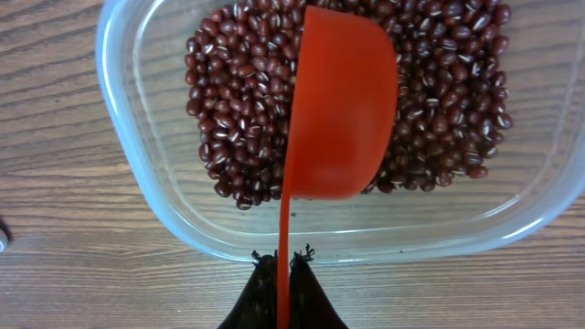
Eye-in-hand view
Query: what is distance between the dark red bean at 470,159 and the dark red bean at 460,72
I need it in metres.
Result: 0.037
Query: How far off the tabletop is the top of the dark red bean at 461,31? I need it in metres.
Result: 0.032
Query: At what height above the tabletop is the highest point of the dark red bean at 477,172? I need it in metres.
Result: 0.048
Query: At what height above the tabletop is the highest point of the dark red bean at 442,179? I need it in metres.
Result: 0.047
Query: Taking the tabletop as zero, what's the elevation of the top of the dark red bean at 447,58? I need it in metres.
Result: 0.029
